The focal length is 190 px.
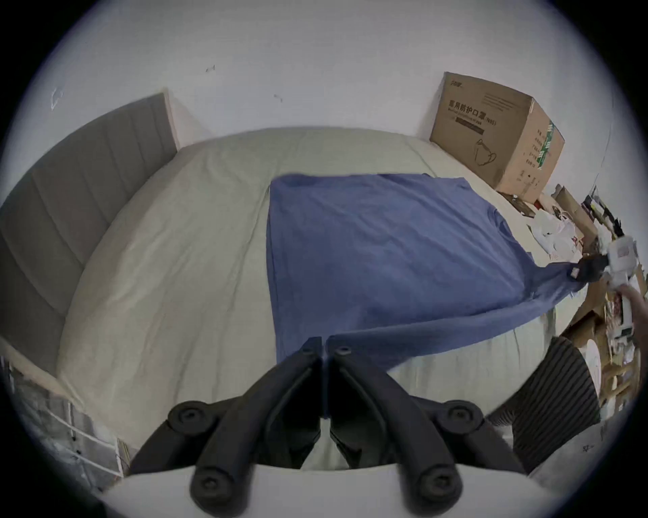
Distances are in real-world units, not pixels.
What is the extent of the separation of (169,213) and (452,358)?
614mm

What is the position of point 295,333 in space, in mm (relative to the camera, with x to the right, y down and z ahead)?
(-34, 87, 213)

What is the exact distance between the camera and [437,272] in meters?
0.276

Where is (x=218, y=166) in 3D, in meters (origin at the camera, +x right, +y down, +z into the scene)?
(-0.339, -0.302, 0.512)

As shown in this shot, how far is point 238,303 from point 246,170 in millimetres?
411

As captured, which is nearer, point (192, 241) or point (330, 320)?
point (330, 320)

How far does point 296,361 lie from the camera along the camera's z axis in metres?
0.080

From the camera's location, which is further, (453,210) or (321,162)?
(321,162)

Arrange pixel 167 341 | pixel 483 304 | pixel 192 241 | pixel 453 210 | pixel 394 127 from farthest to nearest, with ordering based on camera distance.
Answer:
pixel 394 127 → pixel 453 210 → pixel 192 241 → pixel 483 304 → pixel 167 341

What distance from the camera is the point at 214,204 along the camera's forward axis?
1.228 feet

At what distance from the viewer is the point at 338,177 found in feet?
1.424

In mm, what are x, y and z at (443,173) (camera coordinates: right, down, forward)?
(435, -316, 570)

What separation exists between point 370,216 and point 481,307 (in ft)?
0.829

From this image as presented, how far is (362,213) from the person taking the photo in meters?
0.355

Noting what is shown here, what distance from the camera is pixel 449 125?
2.509 ft

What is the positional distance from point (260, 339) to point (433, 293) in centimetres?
24.4

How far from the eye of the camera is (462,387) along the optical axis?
0.534 ft

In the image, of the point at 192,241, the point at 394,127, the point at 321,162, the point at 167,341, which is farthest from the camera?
the point at 394,127

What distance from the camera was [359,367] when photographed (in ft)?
0.239

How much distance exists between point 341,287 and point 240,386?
0.581ft

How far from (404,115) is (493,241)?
94.9 centimetres

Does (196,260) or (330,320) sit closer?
(330,320)

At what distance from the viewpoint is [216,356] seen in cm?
18.7
